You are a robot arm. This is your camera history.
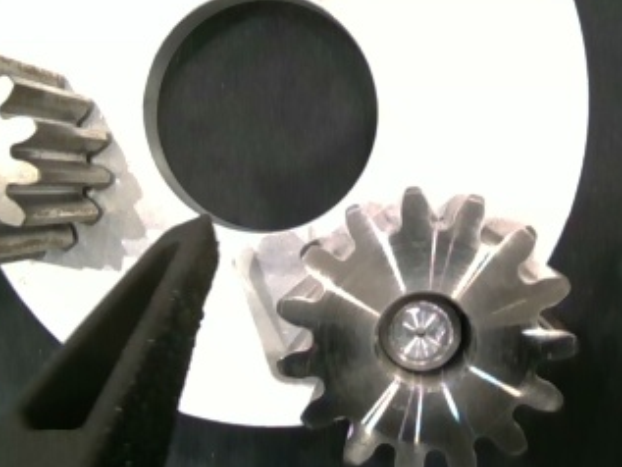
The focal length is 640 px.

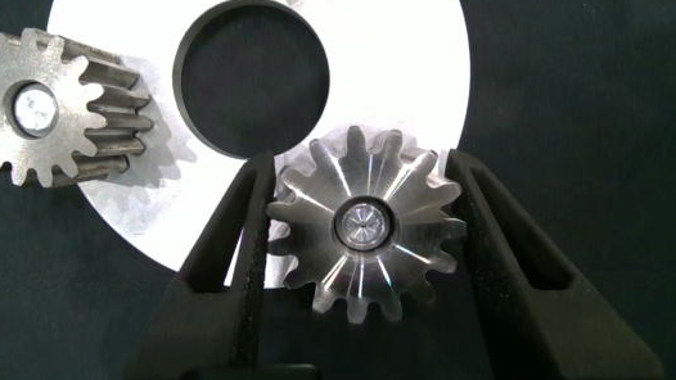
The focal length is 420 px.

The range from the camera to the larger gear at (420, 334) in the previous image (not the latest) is 11 centimetres.
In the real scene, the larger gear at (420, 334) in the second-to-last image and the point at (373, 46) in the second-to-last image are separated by 6 centimetres, point to point.
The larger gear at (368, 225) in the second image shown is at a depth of 10 centimetres.
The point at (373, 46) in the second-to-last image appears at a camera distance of 13 centimetres.
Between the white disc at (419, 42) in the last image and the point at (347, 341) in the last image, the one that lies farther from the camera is the point at (347, 341) in the last image.
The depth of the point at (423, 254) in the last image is 10 centimetres.
